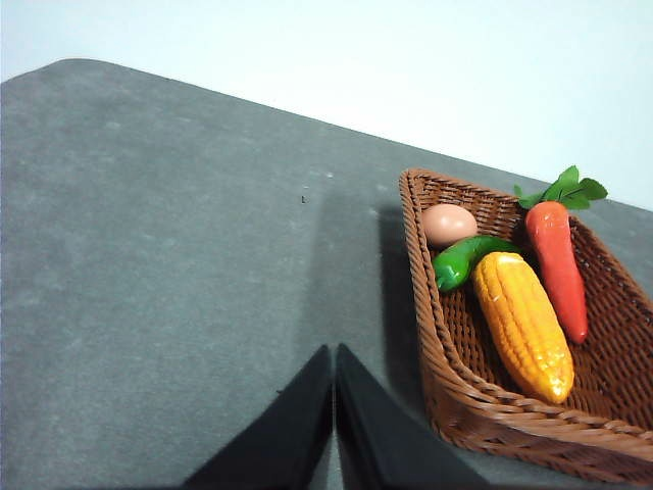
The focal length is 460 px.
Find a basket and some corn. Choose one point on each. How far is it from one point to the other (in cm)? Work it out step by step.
Basket: at (595, 436), depth ≈ 22.0 cm
Corn: at (529, 339), depth ≈ 29.1 cm
Difference across the image ≈ 3.1 cm
Depth difference = 29.1 - 22.0 = 7.1 cm
Total distance = √(difference across the image² + depth difference²) = √(3.1² + 7.1²) = 7.7 cm
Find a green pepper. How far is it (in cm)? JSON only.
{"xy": [454, 264], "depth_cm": 36.4}
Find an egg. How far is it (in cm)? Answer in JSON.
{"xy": [450, 224], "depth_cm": 42.6}
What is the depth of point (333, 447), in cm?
24.5
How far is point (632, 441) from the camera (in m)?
0.223
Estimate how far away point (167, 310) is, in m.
0.296
